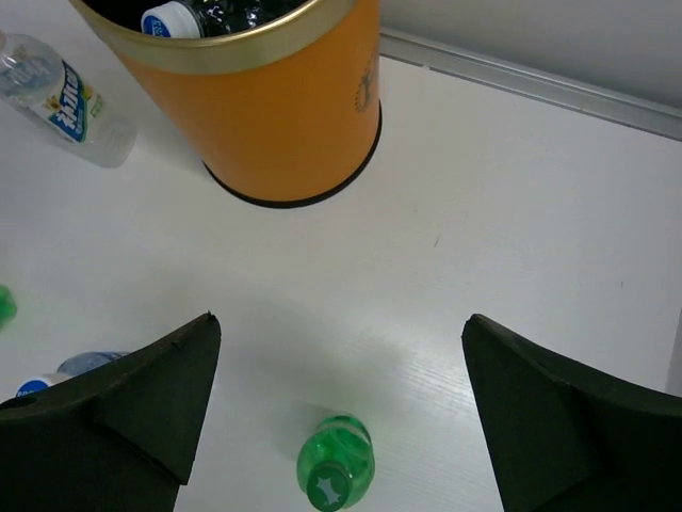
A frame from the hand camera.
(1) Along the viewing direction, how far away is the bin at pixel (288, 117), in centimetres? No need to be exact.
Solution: around 33 centimetres
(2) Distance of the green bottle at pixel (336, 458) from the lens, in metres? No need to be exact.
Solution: around 0.31 metres
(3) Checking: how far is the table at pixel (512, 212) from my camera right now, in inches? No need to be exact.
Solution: around 19 inches
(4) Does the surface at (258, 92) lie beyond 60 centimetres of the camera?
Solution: no
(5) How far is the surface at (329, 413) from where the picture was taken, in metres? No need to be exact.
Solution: around 0.44 metres
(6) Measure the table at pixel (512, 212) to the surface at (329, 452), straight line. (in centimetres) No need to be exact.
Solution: around 33 centimetres
